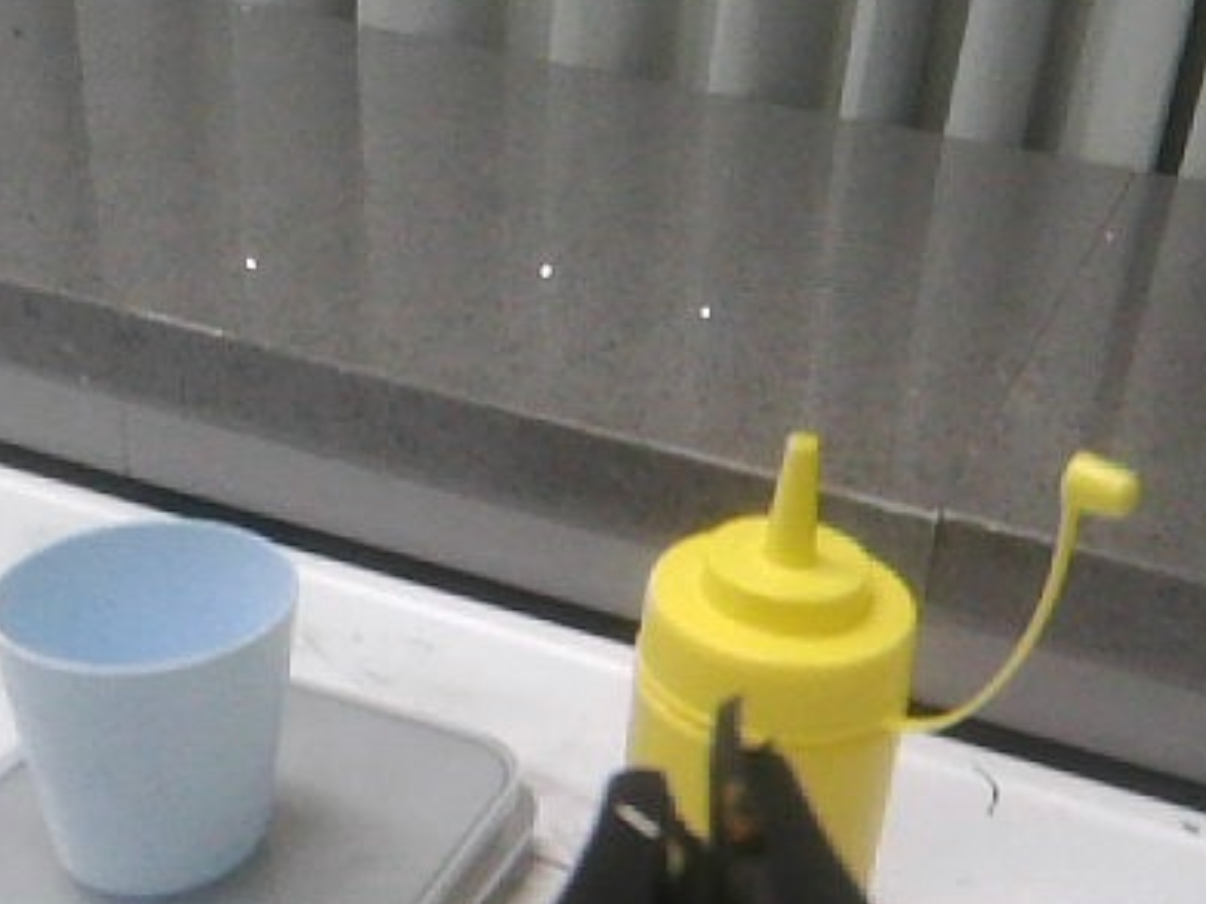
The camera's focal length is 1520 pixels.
> Reading the picture like a line of English text, which of the seasoning bottle at (781, 655) or the cup would you reach last?
the seasoning bottle
> If the cup tows the seasoning bottle at (781, 655) behind it, which way is the pair heading in the image, left or right?
left
